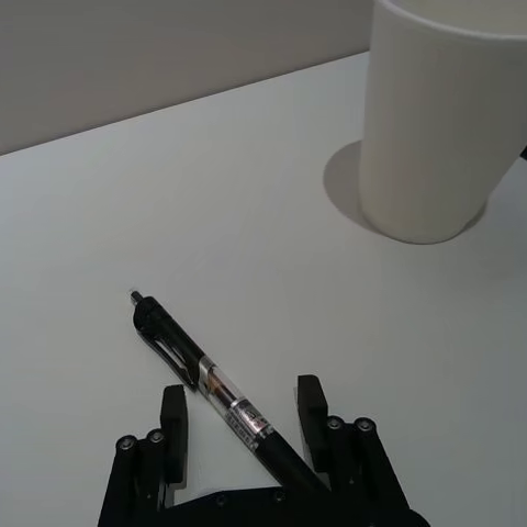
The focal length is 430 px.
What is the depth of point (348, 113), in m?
0.299
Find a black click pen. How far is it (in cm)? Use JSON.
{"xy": [156, 326], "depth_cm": 19.1}
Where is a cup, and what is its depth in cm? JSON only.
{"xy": [469, 76], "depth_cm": 14.7}
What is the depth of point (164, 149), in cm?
28.4
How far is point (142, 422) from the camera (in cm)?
17.6
